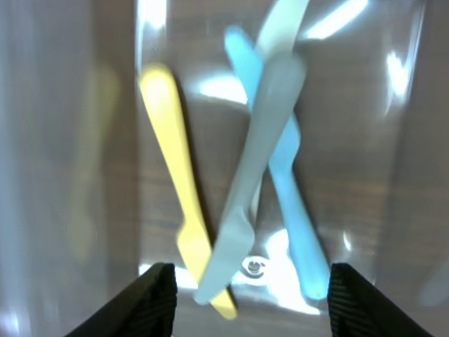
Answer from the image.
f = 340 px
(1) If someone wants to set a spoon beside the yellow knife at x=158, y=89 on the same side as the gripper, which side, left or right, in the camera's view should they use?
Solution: right
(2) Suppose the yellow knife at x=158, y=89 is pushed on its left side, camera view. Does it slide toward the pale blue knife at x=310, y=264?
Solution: yes
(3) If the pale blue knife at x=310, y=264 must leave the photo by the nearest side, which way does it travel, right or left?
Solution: right
